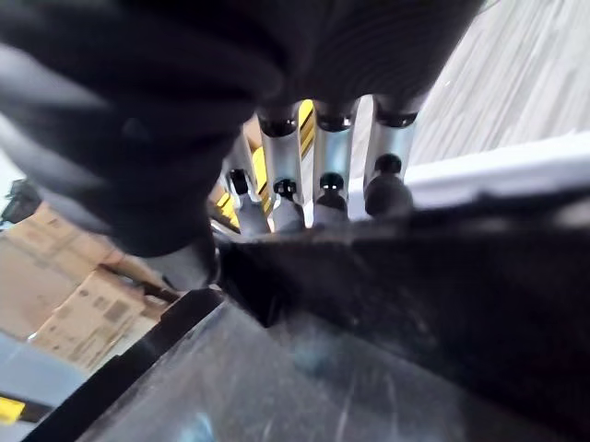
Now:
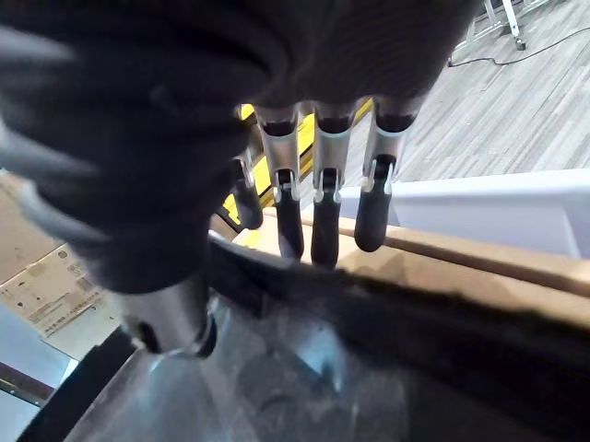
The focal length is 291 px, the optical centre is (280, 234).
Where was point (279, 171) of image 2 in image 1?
moved
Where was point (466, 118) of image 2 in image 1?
[445, 77]
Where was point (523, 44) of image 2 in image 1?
out of view
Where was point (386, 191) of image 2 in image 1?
moved
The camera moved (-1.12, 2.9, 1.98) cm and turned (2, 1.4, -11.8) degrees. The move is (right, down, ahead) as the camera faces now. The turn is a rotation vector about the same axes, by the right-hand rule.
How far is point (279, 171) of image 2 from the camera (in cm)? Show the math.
Match in image 1: it moved, so can't triangulate
Estimated depth: about 12.8 cm
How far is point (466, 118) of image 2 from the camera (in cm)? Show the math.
Match in image 1: (445, 77)
Lens distortion: small
Corrected for the turn = (445, 77) rotated by (-2, -1.4, 11.8) degrees = (460, 127)
Disparity in y = 127 - 118 = 9 px, too small to triangulate
Estimated depth: about 113.3 cm
